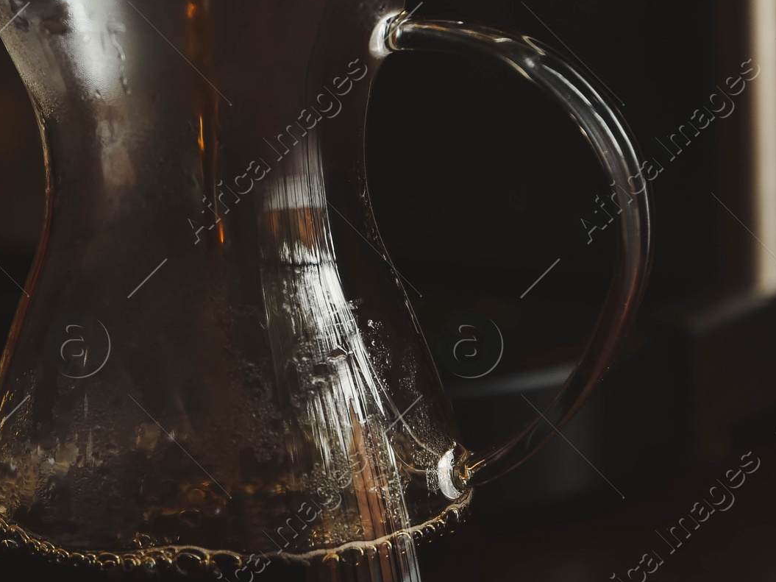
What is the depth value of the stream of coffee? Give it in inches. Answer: Around 15.1 inches
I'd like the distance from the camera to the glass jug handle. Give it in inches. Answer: Around 15.7 inches
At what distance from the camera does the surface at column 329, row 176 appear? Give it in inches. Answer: Around 15.9 inches
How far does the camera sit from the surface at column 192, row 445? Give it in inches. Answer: Around 15.5 inches
